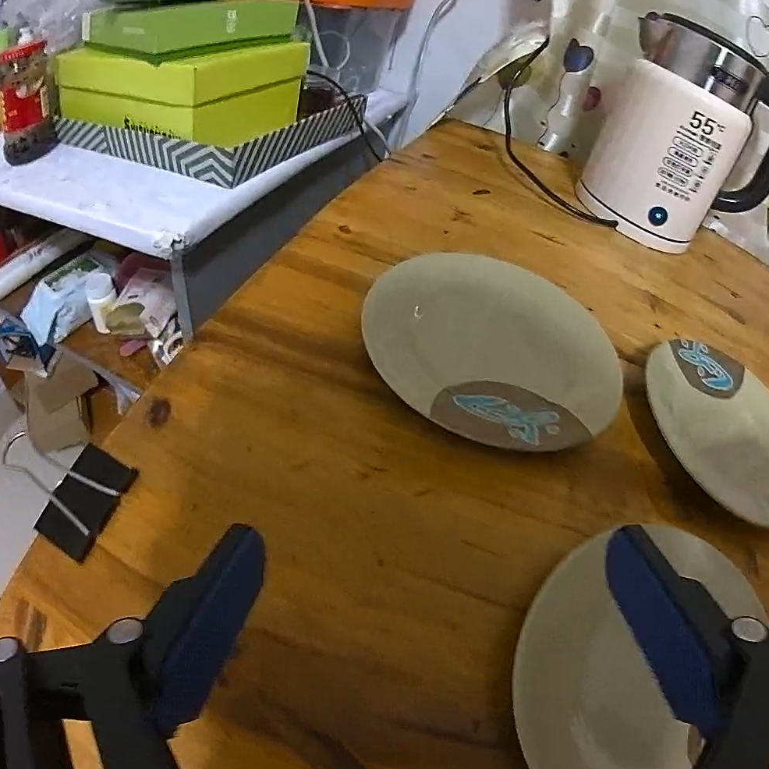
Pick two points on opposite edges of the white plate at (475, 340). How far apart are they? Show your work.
Actual size ≈ 14.8 cm
Edges: (364, 302), (620, 401)
Size in the image = √((620 - 364)² + (401 - 302)²) = 274 px
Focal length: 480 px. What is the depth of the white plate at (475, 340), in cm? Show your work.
Distance from the camera = focal length · actual size / size in the image = 480 · 14.8 / 274 = 25.9 cm
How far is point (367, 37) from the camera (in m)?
0.476
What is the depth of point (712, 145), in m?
0.347
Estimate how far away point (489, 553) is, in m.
0.198
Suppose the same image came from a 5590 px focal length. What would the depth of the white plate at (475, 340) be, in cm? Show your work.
Distance from the camera = focal length · actual size / size in the image = 5590 · 14.8 / 274 = 301.9 cm
